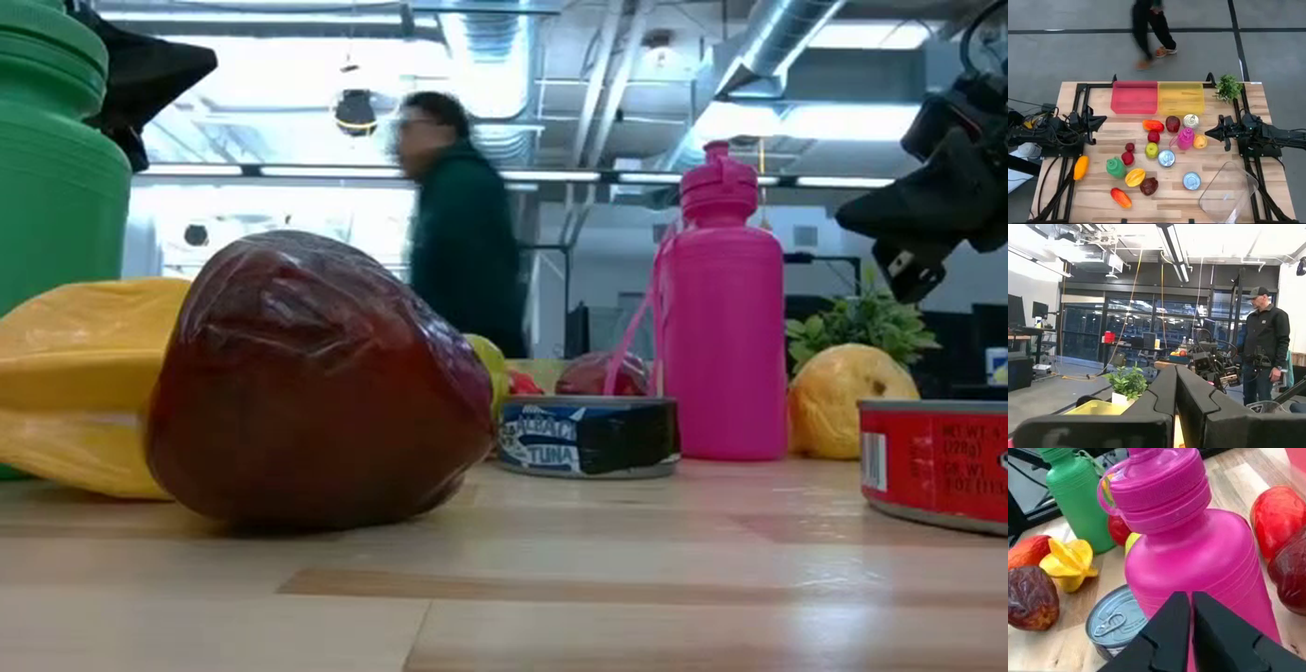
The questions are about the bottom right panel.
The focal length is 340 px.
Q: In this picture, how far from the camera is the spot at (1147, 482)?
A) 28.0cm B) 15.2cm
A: B
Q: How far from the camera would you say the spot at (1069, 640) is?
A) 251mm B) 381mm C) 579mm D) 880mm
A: B
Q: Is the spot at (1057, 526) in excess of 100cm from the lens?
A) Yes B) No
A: B
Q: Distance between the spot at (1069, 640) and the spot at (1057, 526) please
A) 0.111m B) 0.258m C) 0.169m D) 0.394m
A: D
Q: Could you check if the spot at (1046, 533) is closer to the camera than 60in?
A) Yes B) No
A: A
